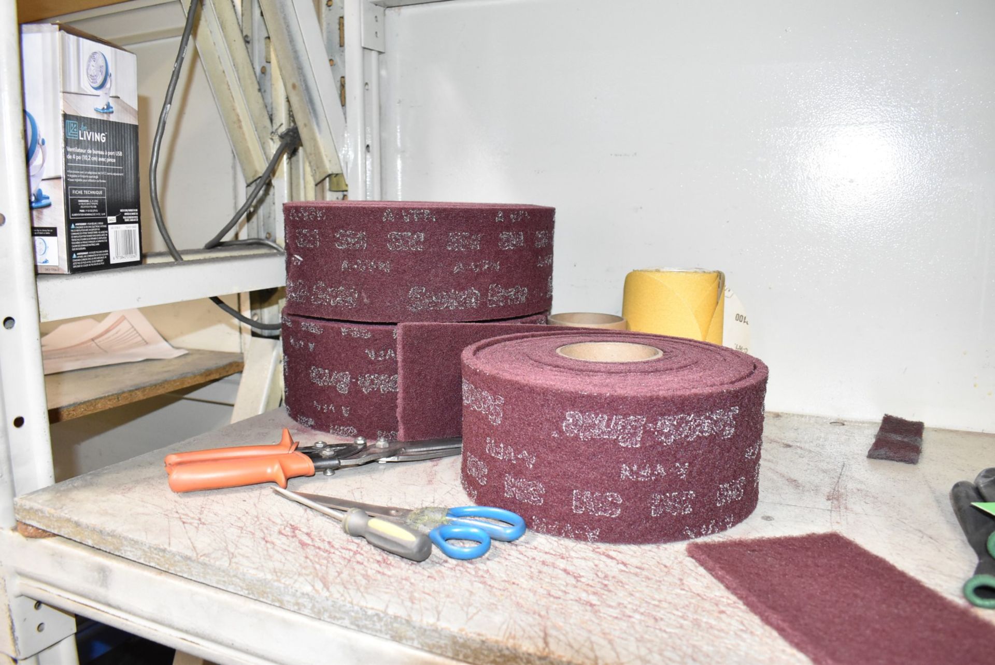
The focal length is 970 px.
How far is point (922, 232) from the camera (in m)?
0.976
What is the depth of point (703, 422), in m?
0.689
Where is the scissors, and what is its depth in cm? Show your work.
Position in the image: (445, 524)
Edges: (298, 494), (521, 536)
Span in the image = √((521 - 298)² + (536 - 494)²) = 227 px
Physical span ≈ 16.6 cm
Depth = focal length · physical span / span in the image = 970 · 16.6 / 227 = 70.9 cm
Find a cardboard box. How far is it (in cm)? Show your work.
Position in the image: (81, 150)
Edges: (69, 27), (90, 270)
Span in the image = √((90 - 69)² + (270 - 27)²) = 244 px
Physical span ≈ 20.1 cm
Depth = focal length · physical span / span in the image = 970 · 20.1 / 244 = 79.9 cm
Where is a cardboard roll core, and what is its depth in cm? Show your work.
Position in the image: (609, 351)
Edges: (556, 351), (663, 352)
Span in the image = √((663 - 556)² + (352 - 351)²) = 107 px
Physical span ≈ 9.2 cm
Depth = focal length · physical span / span in the image = 970 · 9.2 / 107 = 83.4 cm
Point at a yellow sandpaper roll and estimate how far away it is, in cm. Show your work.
Position in the image: (676, 302)
Edges: (622, 297), (723, 308)
Span in the image = √((723 - 622)² + (308 - 297)²) = 102 px
Physical span ≈ 10.3 cm
Depth = focal length · physical span / span in the image = 970 · 10.3 / 102 = 98.0 cm
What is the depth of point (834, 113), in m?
0.995
